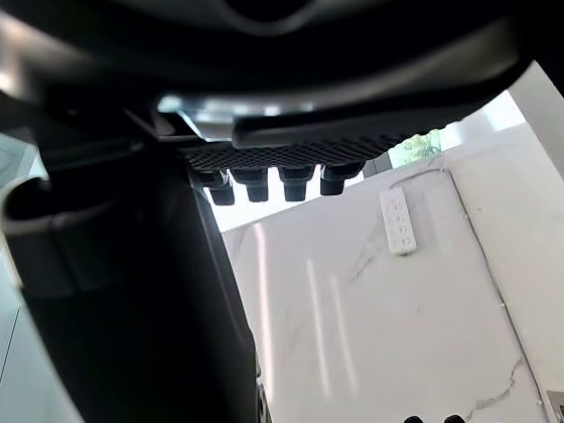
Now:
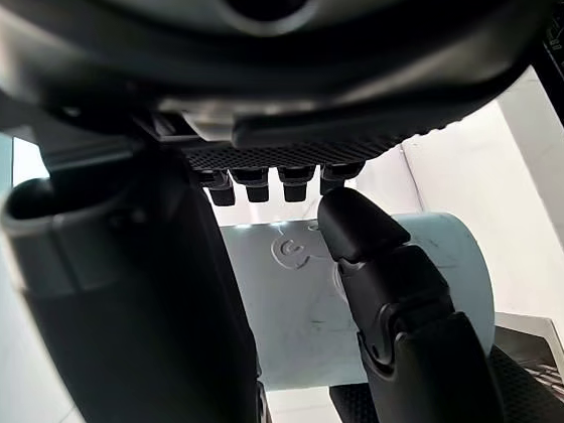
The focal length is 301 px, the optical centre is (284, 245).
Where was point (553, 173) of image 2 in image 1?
out of view
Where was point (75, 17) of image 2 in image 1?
on the gripper
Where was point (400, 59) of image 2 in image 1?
on the gripper
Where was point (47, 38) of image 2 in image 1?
on the gripper
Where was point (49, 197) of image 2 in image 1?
on the gripper
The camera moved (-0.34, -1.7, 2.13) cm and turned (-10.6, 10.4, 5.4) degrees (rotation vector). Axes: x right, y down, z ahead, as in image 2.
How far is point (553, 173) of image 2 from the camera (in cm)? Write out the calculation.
Same point in image 1: out of view, so can't triangulate
Depth by eye ≈ 26.3 cm
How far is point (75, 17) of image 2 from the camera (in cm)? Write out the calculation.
Same point in image 1: it moves with the camera, so can't triangulate
Depth by eye ≈ 3.7 cm
